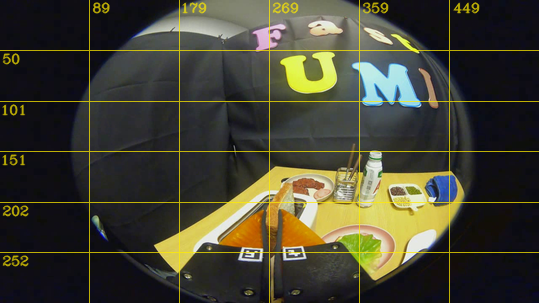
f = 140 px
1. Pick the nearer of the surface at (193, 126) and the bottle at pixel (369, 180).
the bottle at pixel (369, 180)
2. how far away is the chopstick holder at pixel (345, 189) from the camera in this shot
0.402m
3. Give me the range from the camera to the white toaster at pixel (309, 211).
0.198m
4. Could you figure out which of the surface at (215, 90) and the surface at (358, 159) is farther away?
the surface at (215, 90)
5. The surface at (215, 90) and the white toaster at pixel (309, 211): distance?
0.966m
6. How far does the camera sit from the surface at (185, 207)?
0.673m
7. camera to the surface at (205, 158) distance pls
0.809m
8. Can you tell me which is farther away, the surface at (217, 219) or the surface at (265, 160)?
the surface at (265, 160)
